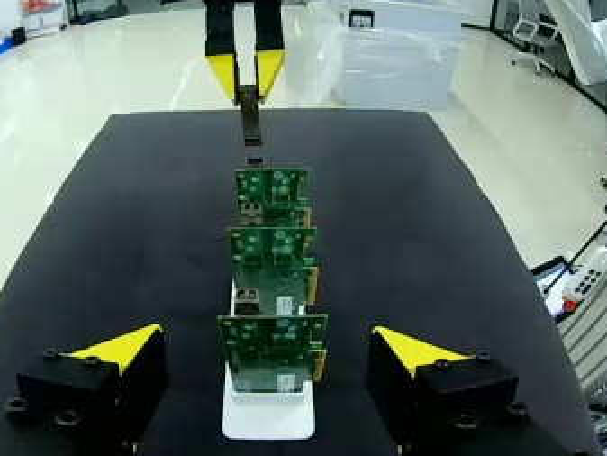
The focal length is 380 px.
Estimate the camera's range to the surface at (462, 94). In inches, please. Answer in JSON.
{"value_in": 112.9}
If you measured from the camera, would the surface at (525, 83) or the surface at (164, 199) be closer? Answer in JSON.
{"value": "surface at (164, 199)"}
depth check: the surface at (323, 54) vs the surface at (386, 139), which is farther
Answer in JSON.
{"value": "surface at (323, 54)"}
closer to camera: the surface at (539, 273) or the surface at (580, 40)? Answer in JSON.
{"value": "surface at (580, 40)"}
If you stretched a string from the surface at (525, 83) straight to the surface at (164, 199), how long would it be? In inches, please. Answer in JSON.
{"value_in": 158.1}
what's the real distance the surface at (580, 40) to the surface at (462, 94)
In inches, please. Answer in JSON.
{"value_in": 102.7}
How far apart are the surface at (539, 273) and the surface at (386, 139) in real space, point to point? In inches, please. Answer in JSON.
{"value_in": 25.9}
